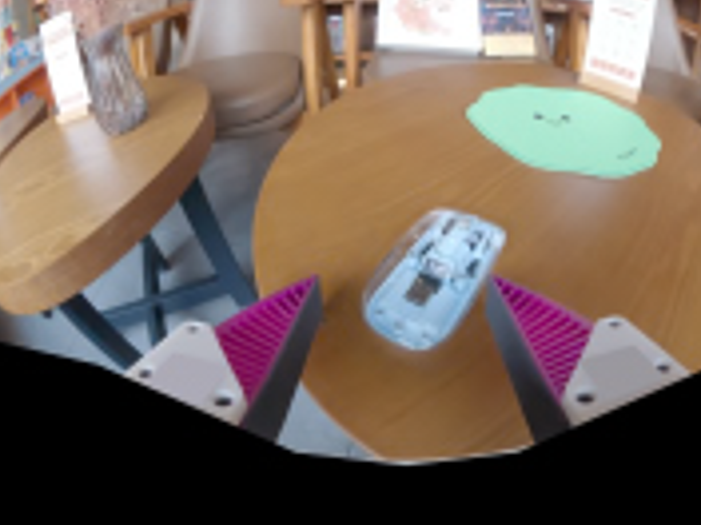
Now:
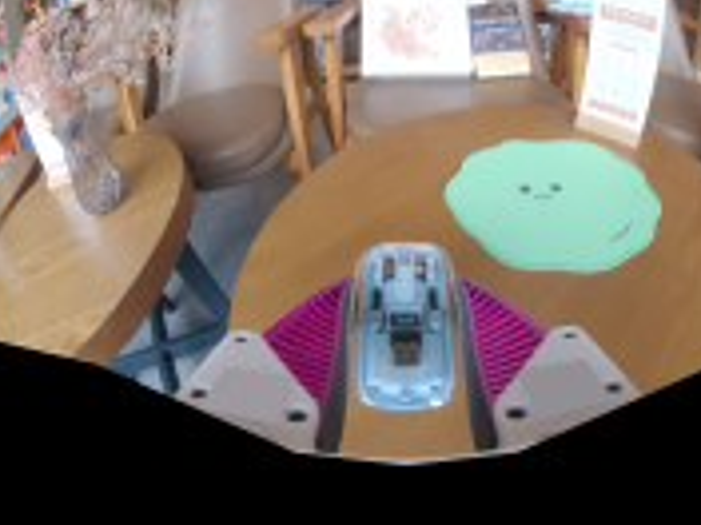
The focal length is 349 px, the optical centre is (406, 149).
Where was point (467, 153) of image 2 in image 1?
[485, 89]
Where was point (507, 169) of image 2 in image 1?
[521, 102]
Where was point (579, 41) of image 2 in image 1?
[581, 24]
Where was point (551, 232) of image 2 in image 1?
[564, 146]
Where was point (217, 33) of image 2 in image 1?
[236, 1]
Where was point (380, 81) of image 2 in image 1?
[393, 51]
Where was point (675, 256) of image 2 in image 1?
[677, 178]
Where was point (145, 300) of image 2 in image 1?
[158, 203]
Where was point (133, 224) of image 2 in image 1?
[153, 137]
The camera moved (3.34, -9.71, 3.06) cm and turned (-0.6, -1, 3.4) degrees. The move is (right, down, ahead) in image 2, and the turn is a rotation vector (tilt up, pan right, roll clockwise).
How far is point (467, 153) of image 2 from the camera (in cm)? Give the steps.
In image 1: (485, 89)
Lens distortion: small
Corrected for the turn = (485, 89) rotated by (0.6, 1, -3.4) degrees = (488, 80)
Disparity in y = 80 - 153 = -73 px
Pixels from centre = 80 - 149 = -69 px
Depth = (focal length · move down - pixels from centre · move ahead) / disparity = (349 · (-9.71) - (-69) · 3.06) / (-73) = (-3388.79 - (-211.14)) / (-73) = -3177.65 / (-73) = 43.5 cm
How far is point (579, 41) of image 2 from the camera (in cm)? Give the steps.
In image 1: (581, 24)
Lens distortion: too large to triangulate
Depth ≈ 70.5 cm
